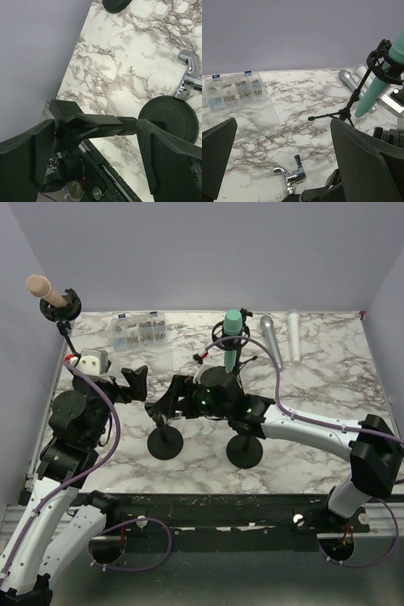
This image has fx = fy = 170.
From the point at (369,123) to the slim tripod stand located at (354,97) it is 18.9 cm.
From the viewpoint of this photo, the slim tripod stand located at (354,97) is 48.5 cm away.
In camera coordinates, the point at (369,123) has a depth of 62.1 cm.
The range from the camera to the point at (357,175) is 9.4 cm.
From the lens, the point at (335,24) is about 65.8 cm away.
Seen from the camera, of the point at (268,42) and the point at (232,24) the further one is the point at (268,42).
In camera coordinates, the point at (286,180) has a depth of 41.1 cm.
